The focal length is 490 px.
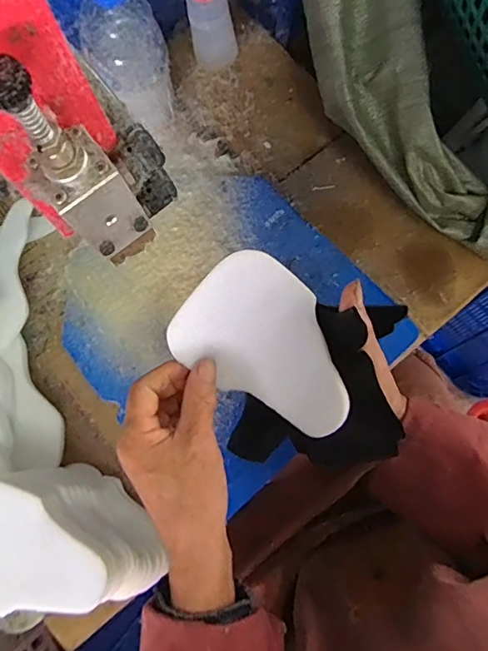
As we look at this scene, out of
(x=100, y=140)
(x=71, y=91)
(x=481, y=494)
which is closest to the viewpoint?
(x=71, y=91)

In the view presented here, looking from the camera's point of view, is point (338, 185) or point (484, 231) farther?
point (338, 185)

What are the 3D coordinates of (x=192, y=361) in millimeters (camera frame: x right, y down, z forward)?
(-38, 27, 362)

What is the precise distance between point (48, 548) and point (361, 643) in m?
0.258

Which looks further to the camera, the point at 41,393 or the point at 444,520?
the point at 41,393

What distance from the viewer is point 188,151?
0.586 metres

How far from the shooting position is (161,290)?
541 millimetres

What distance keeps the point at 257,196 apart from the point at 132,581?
0.411m

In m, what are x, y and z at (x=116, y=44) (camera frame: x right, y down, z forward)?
(-0.124, -0.274, 0.478)

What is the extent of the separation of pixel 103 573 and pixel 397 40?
21.06 inches

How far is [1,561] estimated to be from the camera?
0.411 metres

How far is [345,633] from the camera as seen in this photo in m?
0.370

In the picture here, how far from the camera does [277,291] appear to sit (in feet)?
1.116

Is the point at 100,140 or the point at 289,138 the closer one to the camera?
the point at 100,140

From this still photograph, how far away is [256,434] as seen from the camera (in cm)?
37.6

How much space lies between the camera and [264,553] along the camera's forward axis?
0.537 meters

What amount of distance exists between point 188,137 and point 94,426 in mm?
353

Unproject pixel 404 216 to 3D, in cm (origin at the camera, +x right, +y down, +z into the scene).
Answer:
(18.0, -12.3, 55.2)

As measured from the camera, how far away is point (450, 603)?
0.314 metres

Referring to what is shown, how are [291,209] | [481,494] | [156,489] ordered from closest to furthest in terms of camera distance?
[156,489]
[481,494]
[291,209]

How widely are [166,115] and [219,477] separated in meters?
0.435

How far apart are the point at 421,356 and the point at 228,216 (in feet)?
0.964

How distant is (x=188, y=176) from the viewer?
577mm
